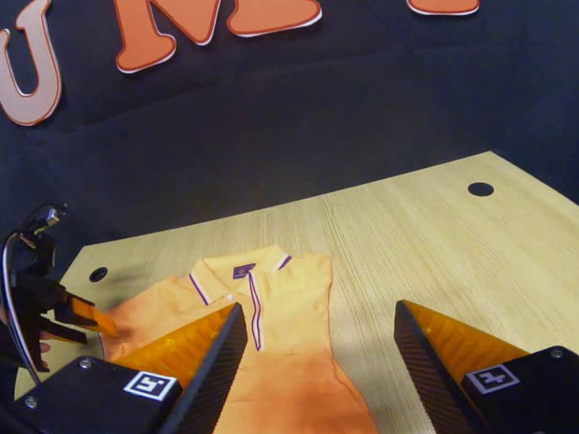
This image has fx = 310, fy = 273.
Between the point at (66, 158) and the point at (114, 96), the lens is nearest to the point at (114, 96).
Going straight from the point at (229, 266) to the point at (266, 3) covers 48.8 cm.
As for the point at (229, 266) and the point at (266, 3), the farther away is the point at (229, 266).
